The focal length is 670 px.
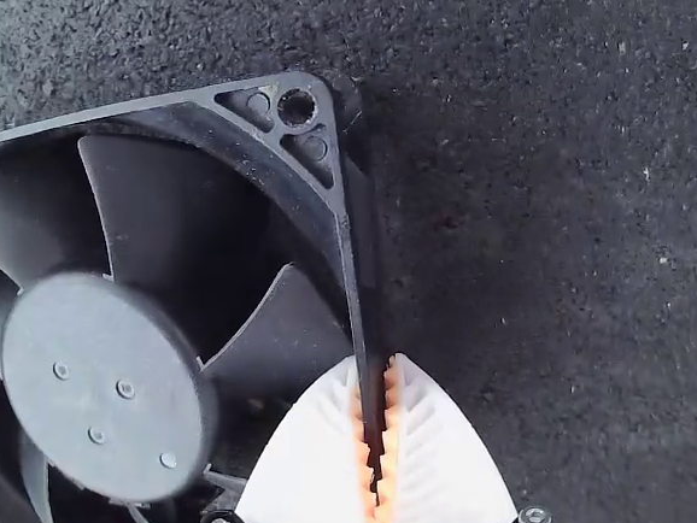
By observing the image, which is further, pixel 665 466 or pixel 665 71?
pixel 665 466

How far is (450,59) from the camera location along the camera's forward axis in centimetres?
11.2

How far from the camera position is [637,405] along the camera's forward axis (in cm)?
13.1

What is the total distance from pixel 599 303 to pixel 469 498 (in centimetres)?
4.7

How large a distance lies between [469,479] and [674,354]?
0.054m

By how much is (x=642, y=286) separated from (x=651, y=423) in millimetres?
35

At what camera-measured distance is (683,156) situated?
4.42 inches

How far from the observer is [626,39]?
106 millimetres

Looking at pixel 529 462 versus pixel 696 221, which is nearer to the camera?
pixel 696 221

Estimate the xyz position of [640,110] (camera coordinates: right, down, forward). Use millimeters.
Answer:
(54, -28, 111)

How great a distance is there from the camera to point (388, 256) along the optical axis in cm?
12.5

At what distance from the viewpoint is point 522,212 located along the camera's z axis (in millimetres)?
120

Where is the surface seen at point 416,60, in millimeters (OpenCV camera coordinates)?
(12, -36, 113)

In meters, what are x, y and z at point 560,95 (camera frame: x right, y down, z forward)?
(0.038, -0.030, 0.112)

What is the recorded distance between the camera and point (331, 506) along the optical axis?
10.6 centimetres

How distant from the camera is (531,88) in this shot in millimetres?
112

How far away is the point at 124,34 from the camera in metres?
0.115

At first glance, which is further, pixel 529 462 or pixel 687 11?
pixel 529 462

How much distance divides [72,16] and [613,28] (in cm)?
10.5

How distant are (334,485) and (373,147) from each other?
0.060 m
